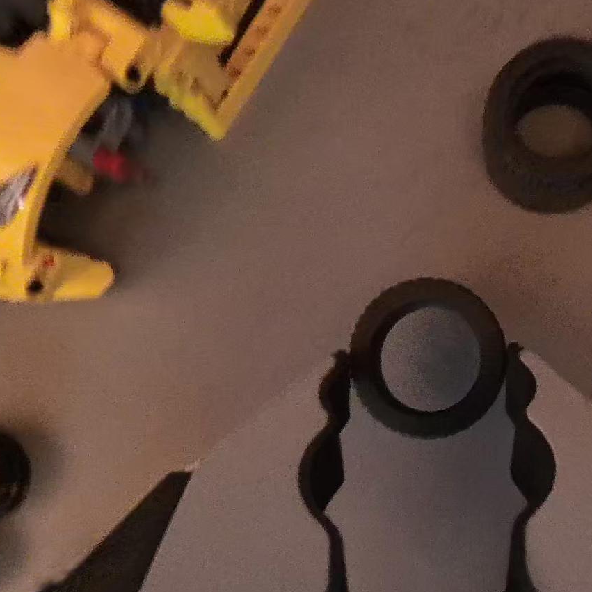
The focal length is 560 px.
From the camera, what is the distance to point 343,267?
188 millimetres

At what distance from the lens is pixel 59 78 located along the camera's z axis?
0.576 ft

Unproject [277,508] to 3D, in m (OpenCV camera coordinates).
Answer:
(-0.002, 0.033, 0.084)

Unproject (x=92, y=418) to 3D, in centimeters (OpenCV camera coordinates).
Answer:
(-6.4, 4.3, 20.3)

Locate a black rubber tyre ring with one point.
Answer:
(427, 356)

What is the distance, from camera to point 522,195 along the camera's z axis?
16.3 cm

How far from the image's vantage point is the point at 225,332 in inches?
7.70

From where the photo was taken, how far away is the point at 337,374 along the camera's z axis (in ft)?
0.40

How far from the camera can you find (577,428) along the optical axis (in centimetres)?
9.1

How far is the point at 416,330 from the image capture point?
175mm

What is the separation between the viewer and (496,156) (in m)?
0.16
